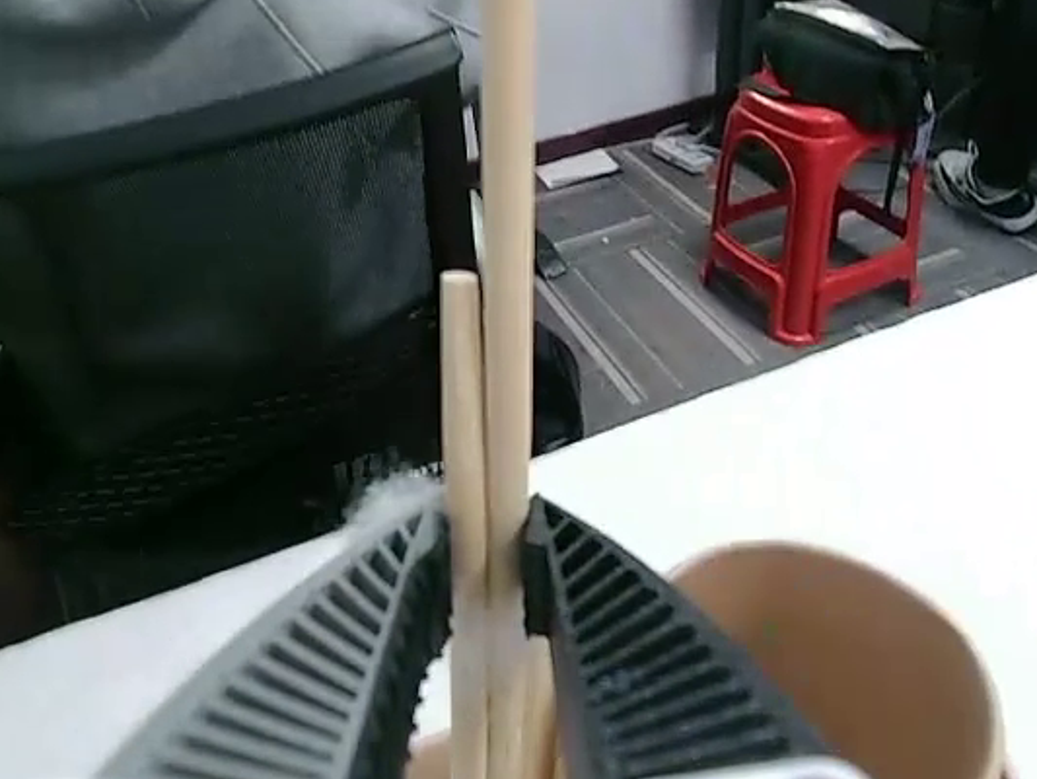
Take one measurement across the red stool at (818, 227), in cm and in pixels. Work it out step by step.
Physical span: about 46.5 cm
Opposite edges: (800, 343), (836, 112)
Apparent span = sqrt((836 - 800)^2 + (343 - 112)^2) = 234 px
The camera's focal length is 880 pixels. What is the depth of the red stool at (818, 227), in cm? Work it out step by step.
Distance from the camera = focal length * physical span / apparent span = 880 * 46.5 / 234 = 174.9 cm
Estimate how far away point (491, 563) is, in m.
0.132
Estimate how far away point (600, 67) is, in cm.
260.9
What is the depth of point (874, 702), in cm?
21.0
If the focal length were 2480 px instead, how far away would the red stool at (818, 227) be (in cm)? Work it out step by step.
Distance from the camera = focal length * physical span / apparent span = 2480 * 46.5 / 234 = 492.8 cm
